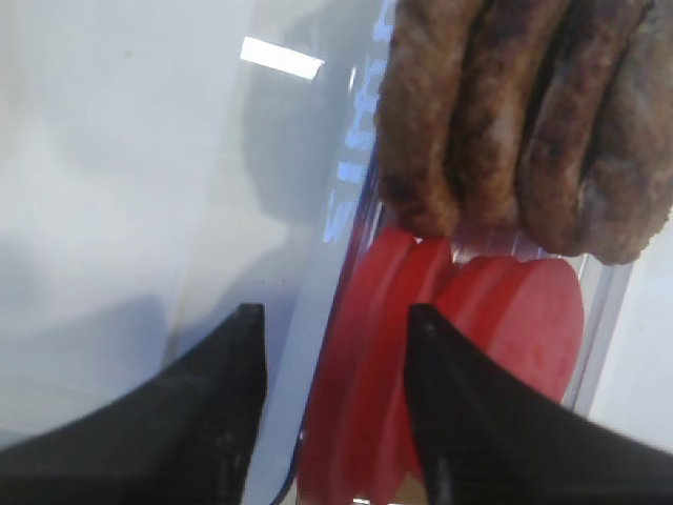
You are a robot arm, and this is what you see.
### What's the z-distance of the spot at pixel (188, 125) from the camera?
17.7 centimetres

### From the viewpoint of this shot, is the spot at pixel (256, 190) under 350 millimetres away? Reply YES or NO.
YES

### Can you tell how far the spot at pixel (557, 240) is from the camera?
16.1 centimetres

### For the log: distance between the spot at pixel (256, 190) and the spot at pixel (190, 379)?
10.9 centimetres

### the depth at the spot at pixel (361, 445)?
12.4 centimetres

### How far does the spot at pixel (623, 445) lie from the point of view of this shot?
6.2 centimetres

